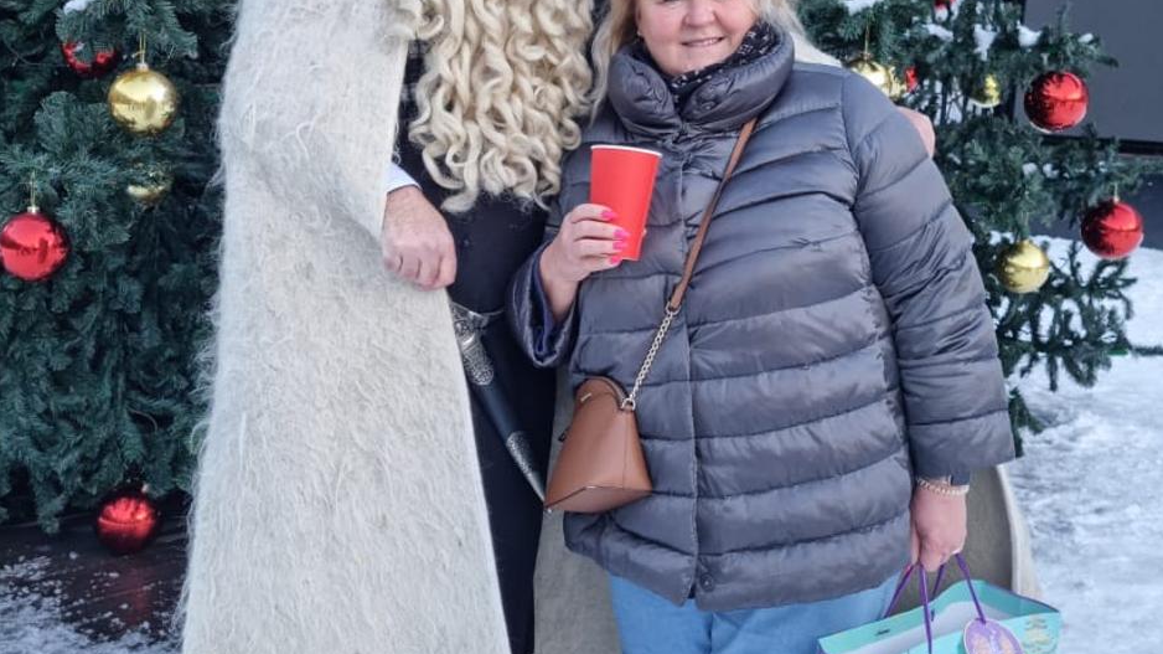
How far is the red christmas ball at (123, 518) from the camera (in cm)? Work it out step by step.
Endpoints: (96, 521), (159, 521)
Real size ≈ 20.7 cm
Size in the image = 159 − 96 = 63 px
Focal length ≈ 1160 px
Distance = focal length × real size ÷ size in the image = 1160 × 20.7 ÷ 63 = 381.1 cm
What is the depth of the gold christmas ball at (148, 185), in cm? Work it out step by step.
Endpoints: (130, 198), (170, 175)
Real size ≈ 13.1 cm
Size in the image = √((170 − 130)² + (198 − 175)²) = 46 px
Distance = focal length × real size ÷ size in the image = 1160 × 13.1 ÷ 46 = 330.3 cm
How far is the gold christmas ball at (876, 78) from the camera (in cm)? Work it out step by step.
Endpoints: (858, 58), (904, 93)
Real size ≈ 17.2 cm
Size in the image = √((904 − 858)² + (93 − 58)²) = 58 px
Distance = focal length × real size ÷ size in the image = 1160 × 17.2 ÷ 58 = 344.0 cm
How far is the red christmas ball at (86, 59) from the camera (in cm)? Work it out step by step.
Endpoints: (60, 49), (118, 58)
Real size ≈ 17.3 cm
Size in the image = √((118 − 60)² + (58 − 49)²) = 59 px
Distance = focal length × real size ÷ size in the image = 1160 × 17.3 ÷ 59 = 340.1 cm
